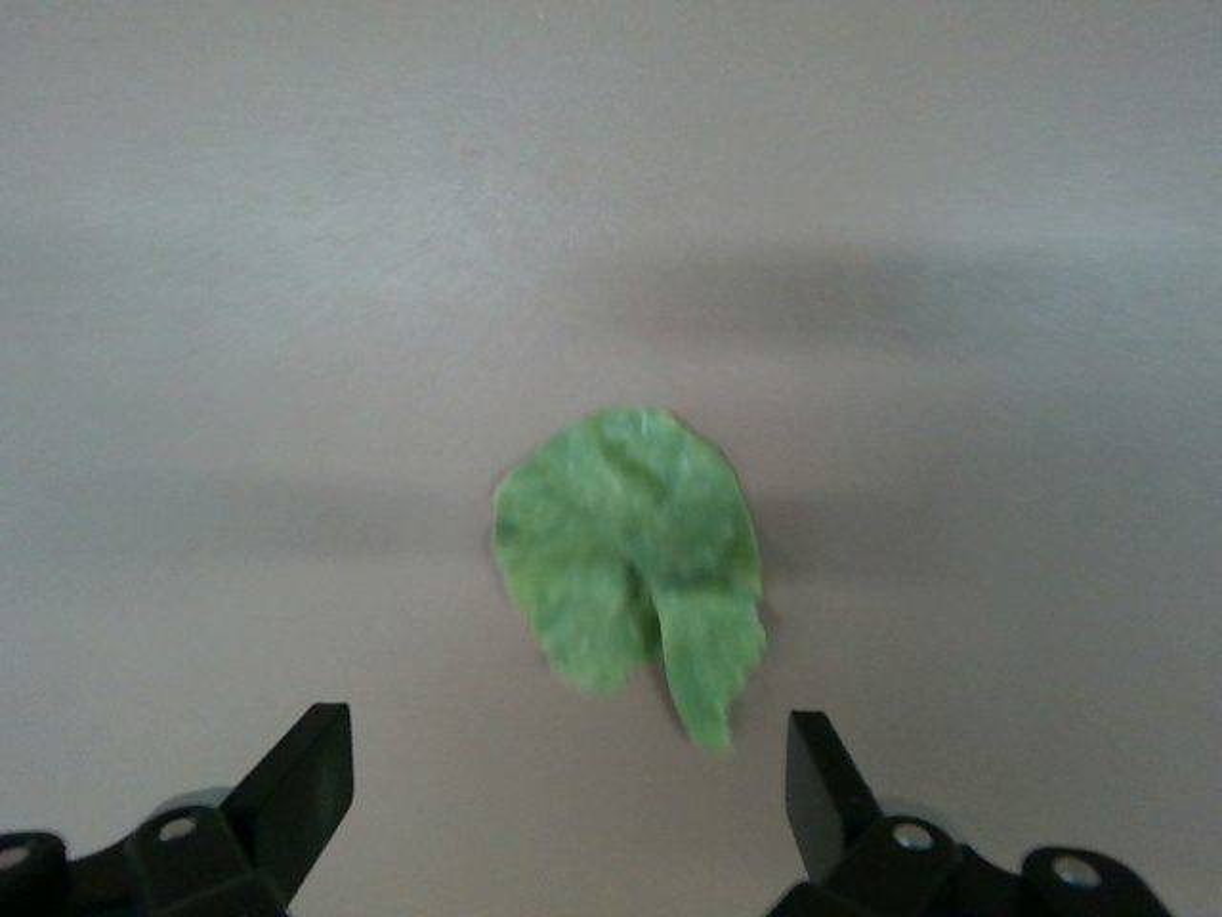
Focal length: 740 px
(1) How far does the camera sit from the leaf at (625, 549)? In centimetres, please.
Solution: 29.5 centimetres
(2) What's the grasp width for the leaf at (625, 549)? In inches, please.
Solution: 3.8 inches
